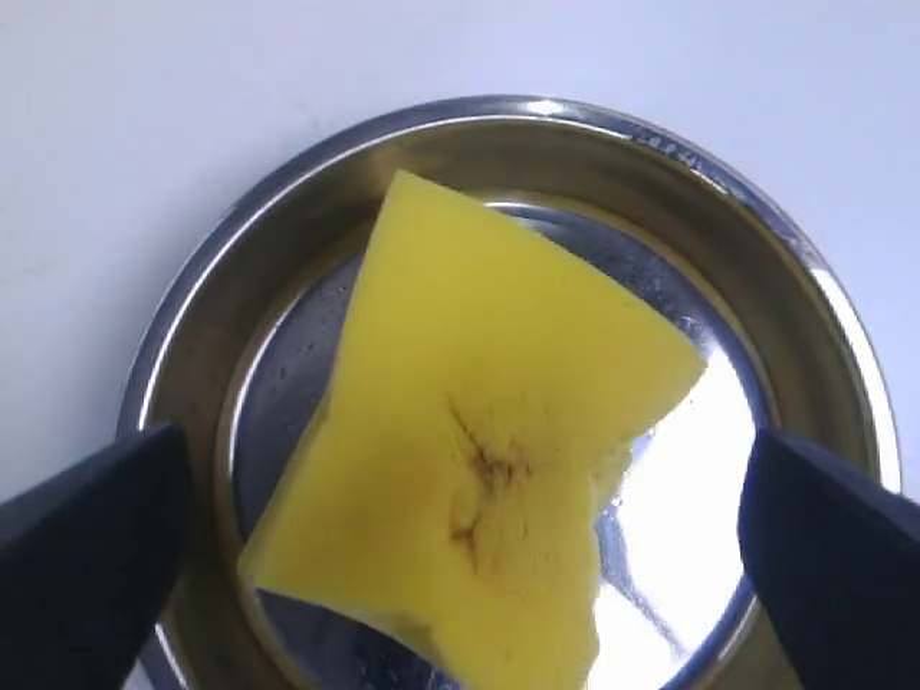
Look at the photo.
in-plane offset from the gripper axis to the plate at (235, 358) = 7.4 cm left, 2.1 cm down
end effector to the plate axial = 11.4 cm
